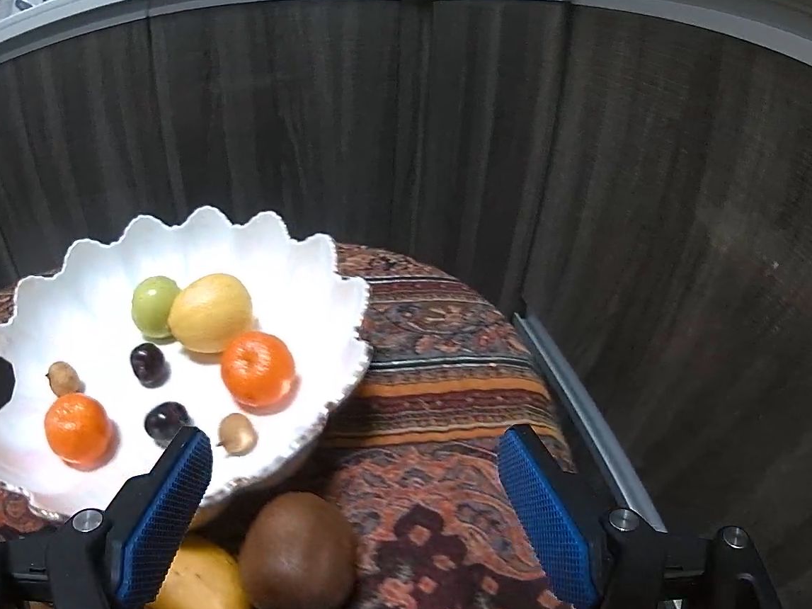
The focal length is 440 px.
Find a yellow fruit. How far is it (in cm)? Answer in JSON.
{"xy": [212, 311], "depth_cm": 28.6}
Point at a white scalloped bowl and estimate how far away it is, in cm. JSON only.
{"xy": [73, 317], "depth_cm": 31.3}
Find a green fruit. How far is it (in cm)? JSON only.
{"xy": [153, 298], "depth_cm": 30.3}
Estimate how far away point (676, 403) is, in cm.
23.8
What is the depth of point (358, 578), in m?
0.194
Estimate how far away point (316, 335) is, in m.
0.299
